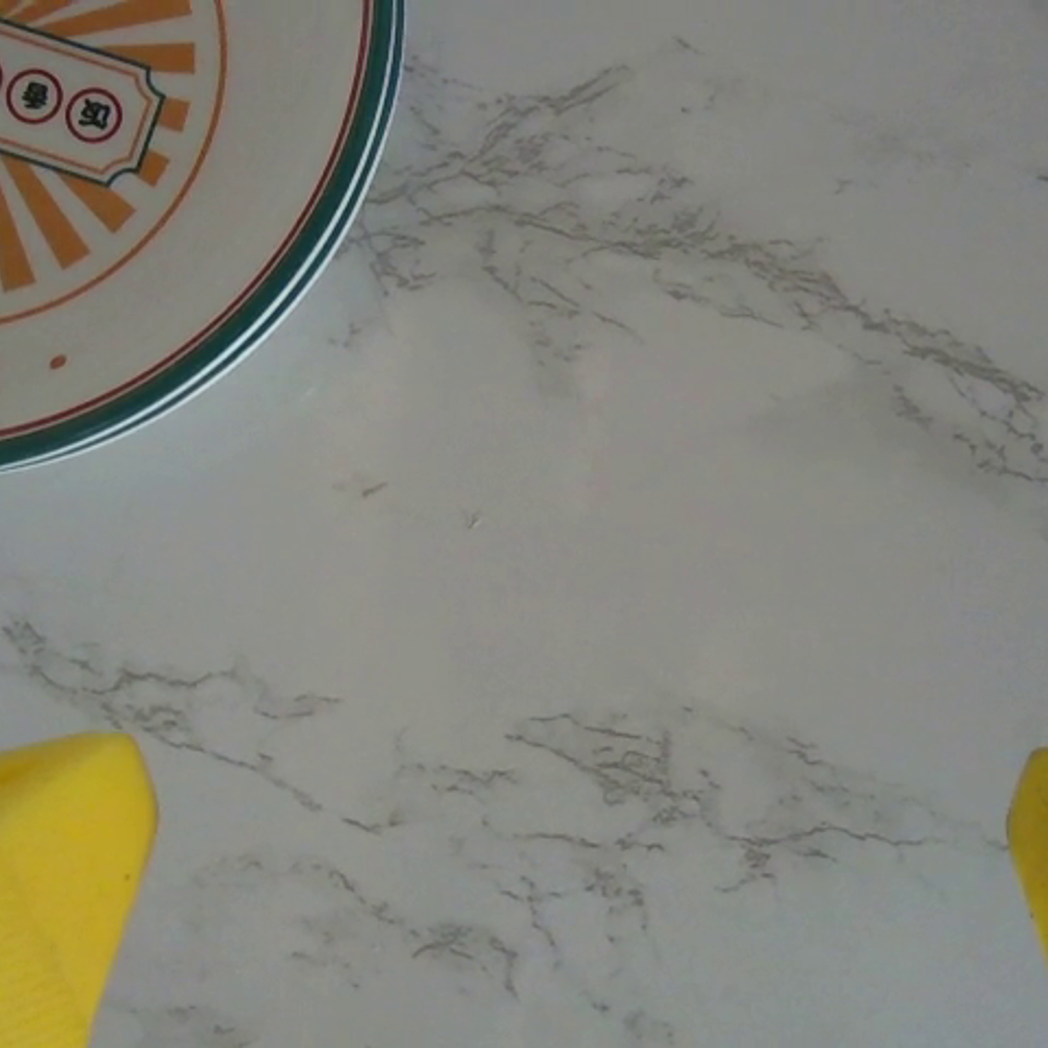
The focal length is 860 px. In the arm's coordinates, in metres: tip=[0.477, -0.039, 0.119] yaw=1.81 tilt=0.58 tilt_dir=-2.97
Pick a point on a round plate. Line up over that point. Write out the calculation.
Round plate: at (123, 180)
Where the gripper would land: (565, 674)
Offset right in the picture ≈ -0.101 m
Offset up in the picture ≈ 0.111 m
Picture right, in the arm's axes = (cos(yaw), sin(yaw)) = (cos(1.81), sin(1.81)) = (-0.237, 0.972)
Picture up, in the arm's axes = (-sin(yaw), cos(yaw)) = (-0.972, -0.237)
Move = offset right × picture right + offset up × picture up = -0.101 × (-0.237, 0.972) + 0.111 × (-0.972, -0.237) = (-0.084, -0.124) m
New position = tip + move = (0.477, -0.039) + (-0.084, -0.124) = (0.393, -0.163) m
Length of the move = √((-0.084)² + (-0.124)²) = 0.150 m
Lined up to begin with (within 0.02 m)? 0.150 ≥ 0.02, so no
